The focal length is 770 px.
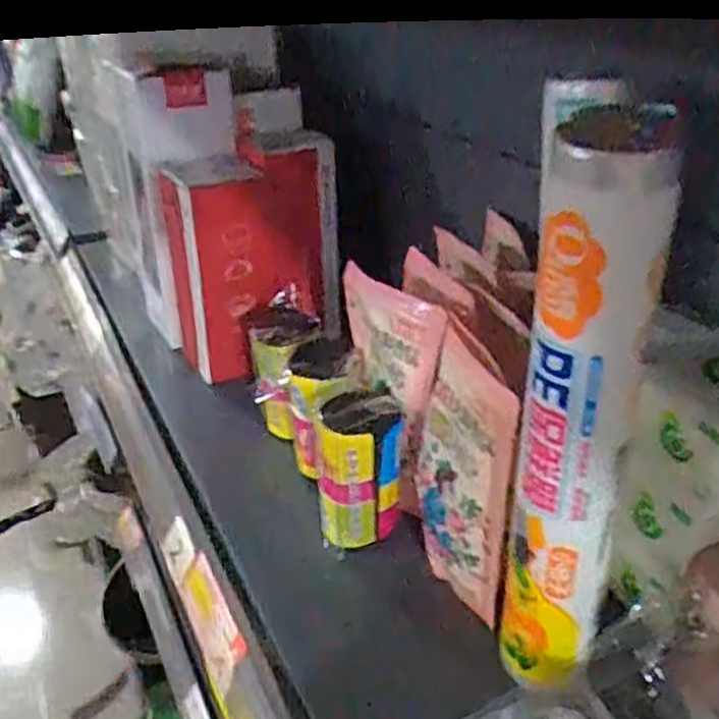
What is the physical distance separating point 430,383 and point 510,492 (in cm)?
10.9

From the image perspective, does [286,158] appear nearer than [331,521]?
No

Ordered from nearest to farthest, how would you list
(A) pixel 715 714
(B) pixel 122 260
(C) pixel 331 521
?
(A) pixel 715 714 → (C) pixel 331 521 → (B) pixel 122 260

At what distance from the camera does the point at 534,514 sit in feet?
1.23

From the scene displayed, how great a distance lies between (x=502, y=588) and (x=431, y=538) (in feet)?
0.22

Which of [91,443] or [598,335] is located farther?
[91,443]

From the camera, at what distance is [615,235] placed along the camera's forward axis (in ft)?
0.95

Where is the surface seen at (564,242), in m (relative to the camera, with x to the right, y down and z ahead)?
(0.081, -0.046, 0.303)

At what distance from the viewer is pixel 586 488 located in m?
0.35

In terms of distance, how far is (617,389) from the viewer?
1.079 feet

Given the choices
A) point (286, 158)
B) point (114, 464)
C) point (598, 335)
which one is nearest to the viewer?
point (598, 335)

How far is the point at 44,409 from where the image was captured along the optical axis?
2.22 m

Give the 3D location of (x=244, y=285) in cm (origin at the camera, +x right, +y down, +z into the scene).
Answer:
(-11.7, -7.6, 78.9)

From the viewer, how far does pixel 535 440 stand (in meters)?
0.36

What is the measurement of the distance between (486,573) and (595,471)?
138mm

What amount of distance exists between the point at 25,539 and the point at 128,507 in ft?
4.91

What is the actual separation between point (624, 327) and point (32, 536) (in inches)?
102.43

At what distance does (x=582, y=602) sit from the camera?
1.286 feet

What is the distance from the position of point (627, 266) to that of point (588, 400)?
0.06 m

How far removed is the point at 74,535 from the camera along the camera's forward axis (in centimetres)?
152.3

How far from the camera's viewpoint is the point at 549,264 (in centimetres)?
31.8

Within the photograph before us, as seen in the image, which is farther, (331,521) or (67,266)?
(67,266)

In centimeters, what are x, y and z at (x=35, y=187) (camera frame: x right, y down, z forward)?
(-69.0, -36.5, 163.7)
